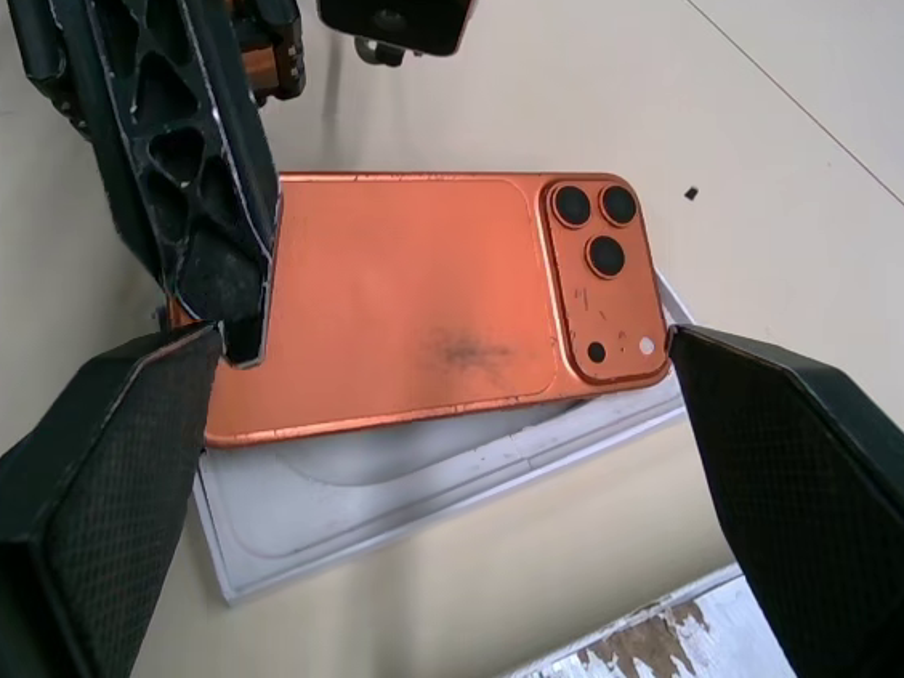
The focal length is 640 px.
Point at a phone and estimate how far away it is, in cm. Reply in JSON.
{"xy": [438, 294], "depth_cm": 19.5}
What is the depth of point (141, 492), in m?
0.071
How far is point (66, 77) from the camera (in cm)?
12.3
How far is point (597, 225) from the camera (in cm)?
21.8
